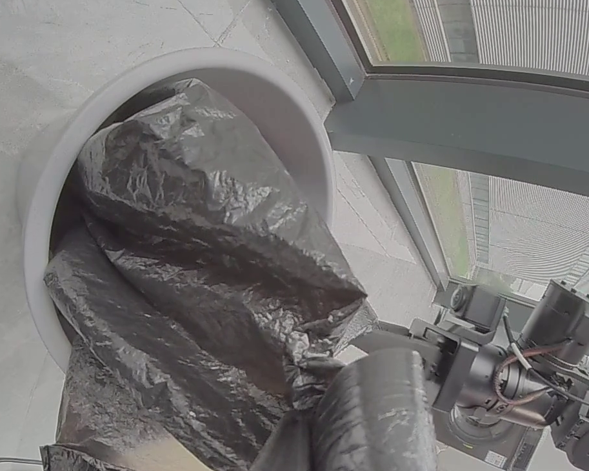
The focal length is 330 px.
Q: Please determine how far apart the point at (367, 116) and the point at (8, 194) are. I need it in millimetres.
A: 544
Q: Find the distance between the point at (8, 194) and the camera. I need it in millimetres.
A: 272
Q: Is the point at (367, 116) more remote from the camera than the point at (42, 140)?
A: Yes
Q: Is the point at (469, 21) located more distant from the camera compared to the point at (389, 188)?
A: No
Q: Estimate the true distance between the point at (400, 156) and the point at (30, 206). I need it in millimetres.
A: 558
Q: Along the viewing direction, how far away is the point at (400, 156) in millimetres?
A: 570
